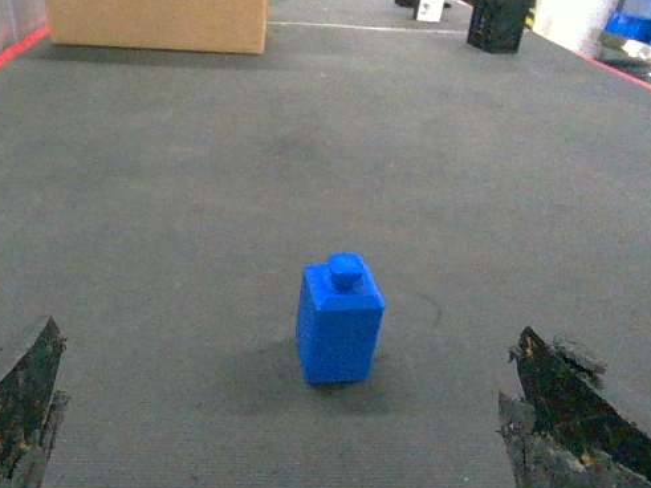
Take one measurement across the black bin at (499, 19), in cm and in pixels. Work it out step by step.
Physical size ≈ 12.3 cm
Edges: (471, 19), (524, 20)
Apparent size = √((524 - 471)² + (20 - 19)²) = 53 px
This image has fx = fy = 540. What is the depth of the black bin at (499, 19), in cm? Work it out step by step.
Distance = focal length × physical size / apparent size = 540 × 12.3 / 53 = 125.3 cm
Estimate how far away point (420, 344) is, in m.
0.407
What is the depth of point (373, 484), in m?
0.311
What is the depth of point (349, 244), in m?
0.523
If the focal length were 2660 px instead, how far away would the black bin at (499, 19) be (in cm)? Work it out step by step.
Distance = focal length × physical size / apparent size = 2660 × 12.3 / 53 = 617.3 cm
